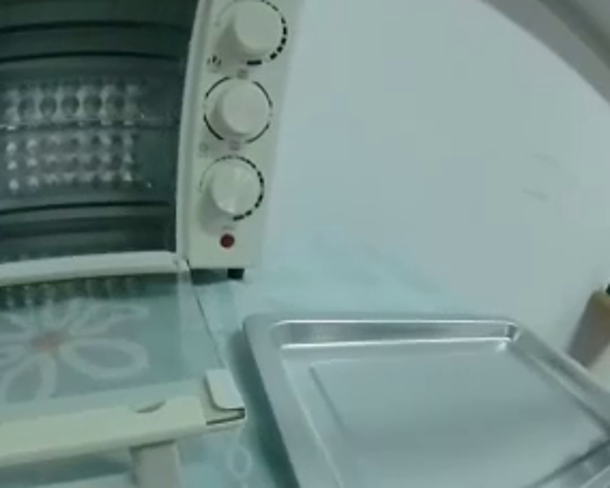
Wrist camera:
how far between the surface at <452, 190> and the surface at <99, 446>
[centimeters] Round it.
78 cm
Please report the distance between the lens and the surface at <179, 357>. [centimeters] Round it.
20 cm
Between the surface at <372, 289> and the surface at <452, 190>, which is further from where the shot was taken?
the surface at <452, 190>
